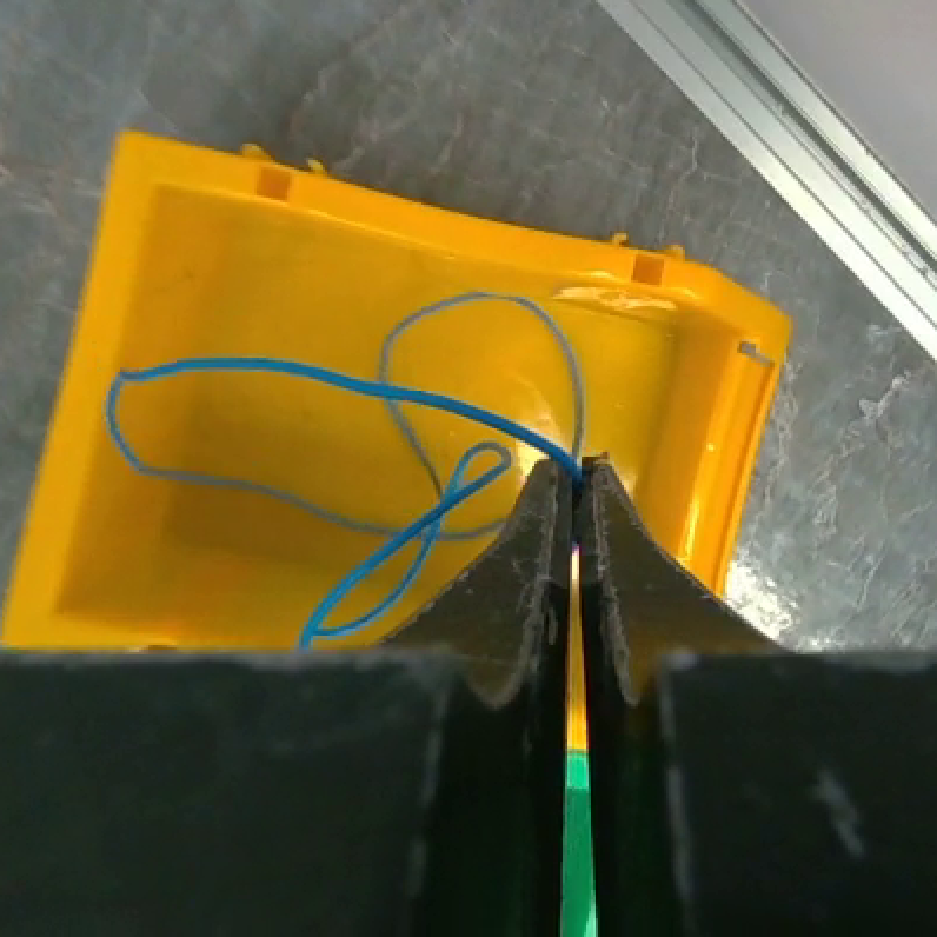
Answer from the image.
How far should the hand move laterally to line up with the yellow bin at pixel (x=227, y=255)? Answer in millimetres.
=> Left: 102 mm
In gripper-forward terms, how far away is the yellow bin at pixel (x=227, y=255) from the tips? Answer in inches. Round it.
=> 5 in
